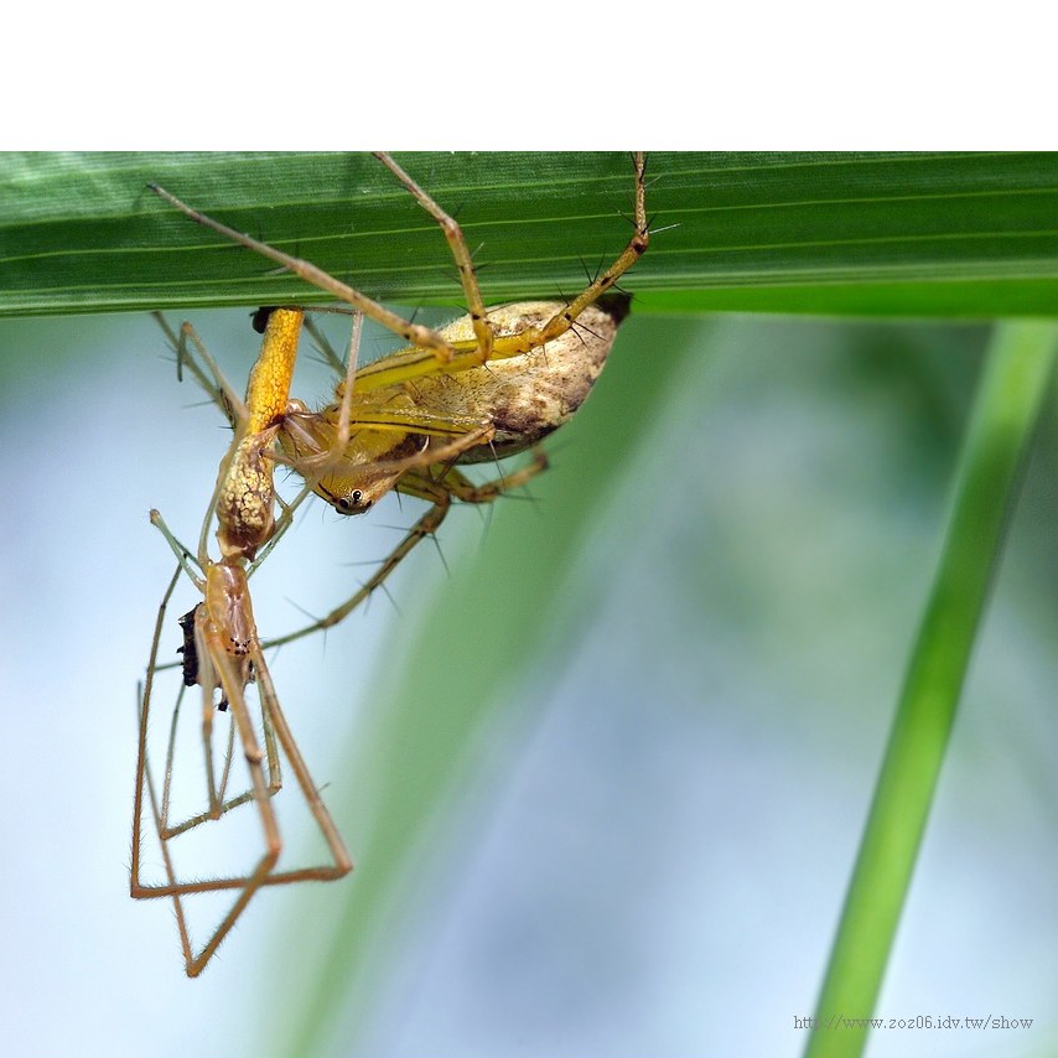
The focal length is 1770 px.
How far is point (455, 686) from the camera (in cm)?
5.6
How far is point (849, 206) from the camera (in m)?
0.045
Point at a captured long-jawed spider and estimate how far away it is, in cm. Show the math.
Position in the image: (229, 670)
Edges: (200, 973), (279, 309)
Apparent size = √((279 - 200)² + (973 - 309)²) = 669 px
Physical size ≈ 1.9 cm
Depth = focal length × physical size / apparent size = 1770 × 1.9 / 669 = 5.0 cm
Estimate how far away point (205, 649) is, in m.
0.050
